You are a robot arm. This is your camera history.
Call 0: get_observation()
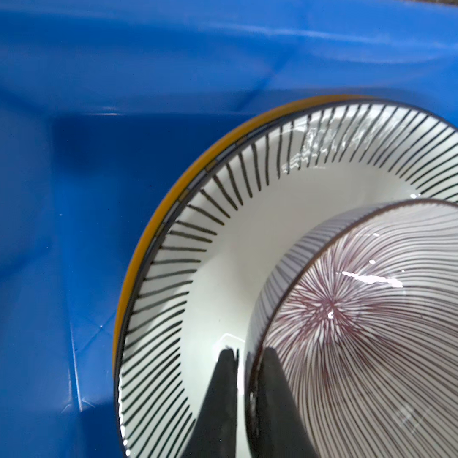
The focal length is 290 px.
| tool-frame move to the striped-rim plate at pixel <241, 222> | 0 cm left; 2 cm up; 5 cm forward |
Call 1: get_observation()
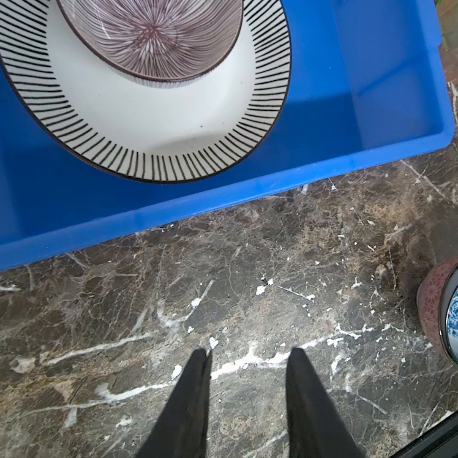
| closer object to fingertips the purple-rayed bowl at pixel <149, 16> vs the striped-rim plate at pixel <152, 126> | the striped-rim plate |
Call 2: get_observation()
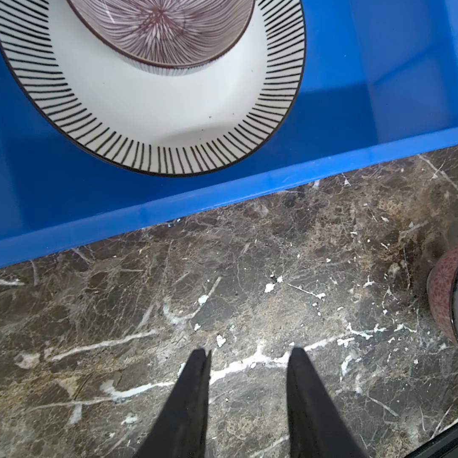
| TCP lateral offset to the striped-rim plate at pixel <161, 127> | 6 cm left |
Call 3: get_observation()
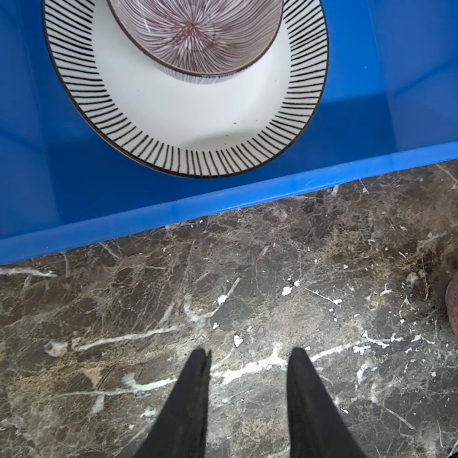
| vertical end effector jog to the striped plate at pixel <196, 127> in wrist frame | 4 cm up |
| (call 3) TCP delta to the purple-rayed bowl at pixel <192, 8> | 4 cm left; 12 cm up; 20 cm forward |
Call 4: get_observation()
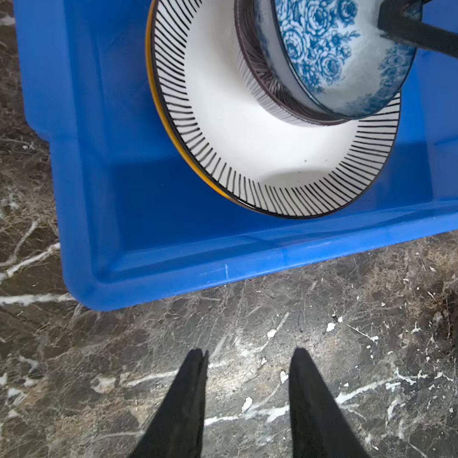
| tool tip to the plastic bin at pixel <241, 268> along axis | 6 cm |
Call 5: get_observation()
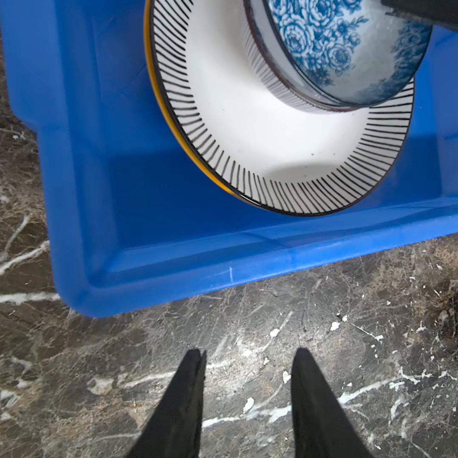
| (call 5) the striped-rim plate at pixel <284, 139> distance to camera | 22 cm |
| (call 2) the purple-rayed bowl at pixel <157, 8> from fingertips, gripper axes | 6 cm left; 11 cm up; 18 cm forward |
